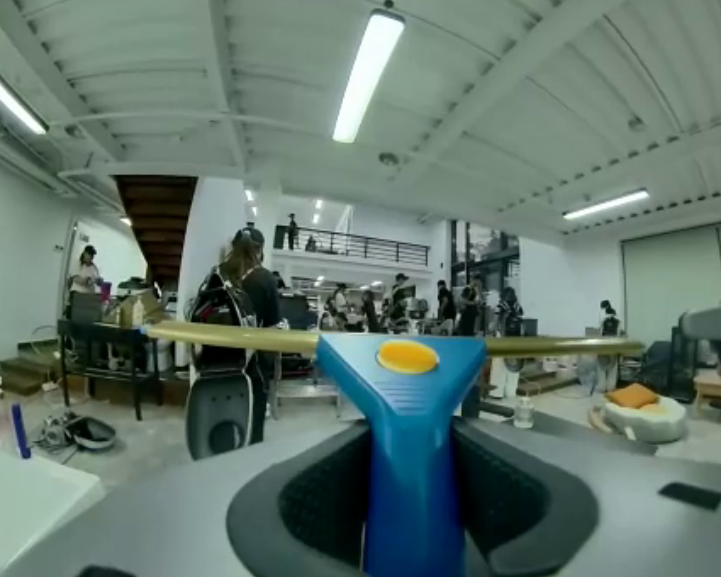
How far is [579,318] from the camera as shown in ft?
12.300

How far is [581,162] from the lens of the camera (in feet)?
6.606

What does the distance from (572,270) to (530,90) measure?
157.22 inches

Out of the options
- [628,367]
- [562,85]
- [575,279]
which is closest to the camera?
[562,85]

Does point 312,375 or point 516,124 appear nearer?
point 516,124

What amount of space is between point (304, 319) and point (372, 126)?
2285mm

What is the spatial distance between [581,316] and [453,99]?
14.699 feet

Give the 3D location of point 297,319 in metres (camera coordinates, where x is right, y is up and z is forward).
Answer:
(-0.771, -0.379, 3.133)

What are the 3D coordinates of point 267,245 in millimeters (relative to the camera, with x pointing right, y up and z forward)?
(-1060, 488, 2880)

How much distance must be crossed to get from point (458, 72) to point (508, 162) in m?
1.351

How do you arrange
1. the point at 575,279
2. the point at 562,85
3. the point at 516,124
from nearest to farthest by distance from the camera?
the point at 562,85 → the point at 516,124 → the point at 575,279

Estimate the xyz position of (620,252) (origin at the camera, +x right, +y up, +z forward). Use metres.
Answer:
(4.449, 0.703, 3.059)

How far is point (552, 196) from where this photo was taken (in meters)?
2.814

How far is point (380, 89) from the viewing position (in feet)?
5.793

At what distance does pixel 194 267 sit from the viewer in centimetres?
292.6

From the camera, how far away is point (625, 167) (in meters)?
1.769

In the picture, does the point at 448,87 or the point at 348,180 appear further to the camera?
the point at 348,180

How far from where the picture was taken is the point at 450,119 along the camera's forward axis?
1881 mm

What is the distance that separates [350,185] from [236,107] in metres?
1.561

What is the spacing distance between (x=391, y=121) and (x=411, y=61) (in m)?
0.681

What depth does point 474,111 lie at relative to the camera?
161.3cm

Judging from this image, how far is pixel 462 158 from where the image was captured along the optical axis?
2526 millimetres

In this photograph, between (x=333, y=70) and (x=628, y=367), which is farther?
(x=628, y=367)
